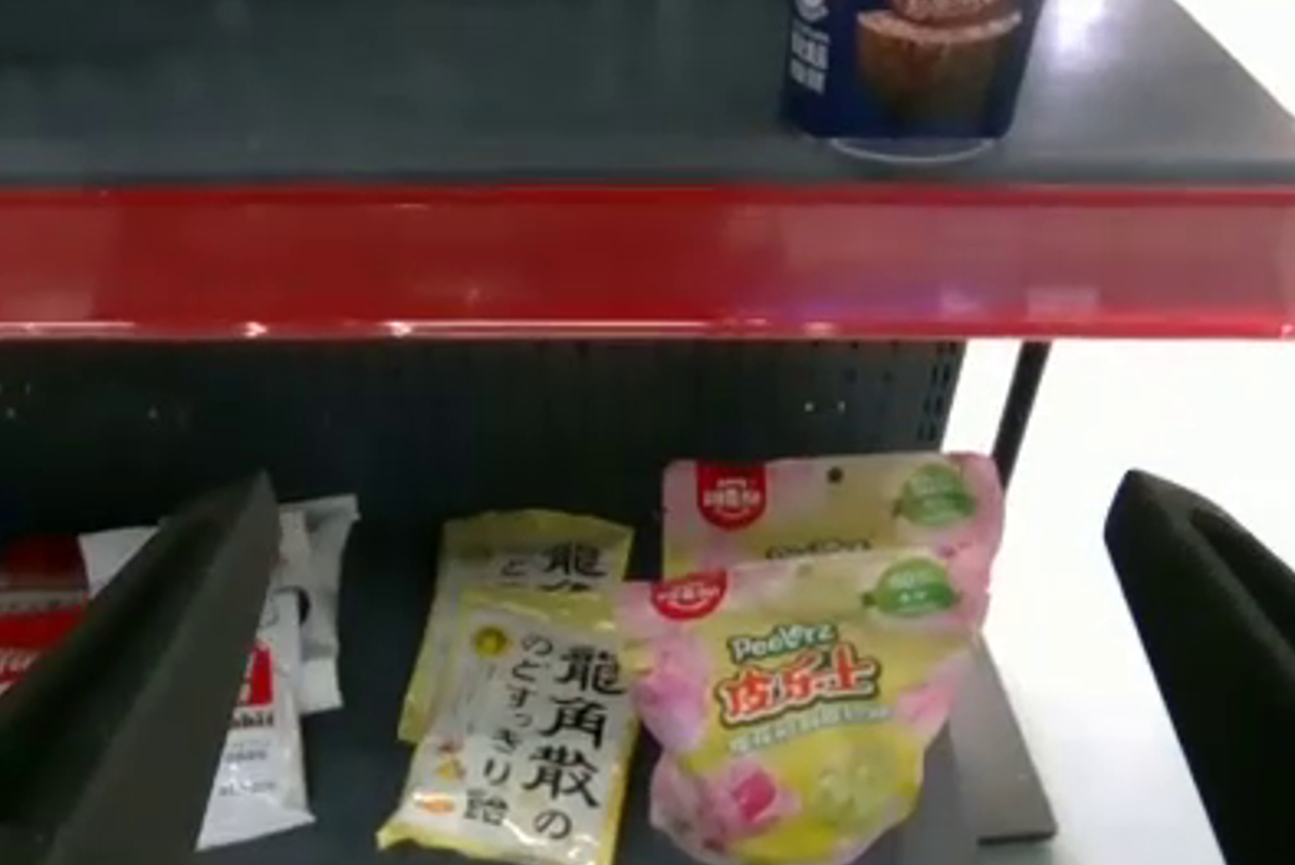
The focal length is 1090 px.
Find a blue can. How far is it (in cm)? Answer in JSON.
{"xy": [912, 34], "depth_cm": 26.6}
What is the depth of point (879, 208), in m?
0.28
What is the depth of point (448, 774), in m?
0.62
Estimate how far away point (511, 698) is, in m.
0.66
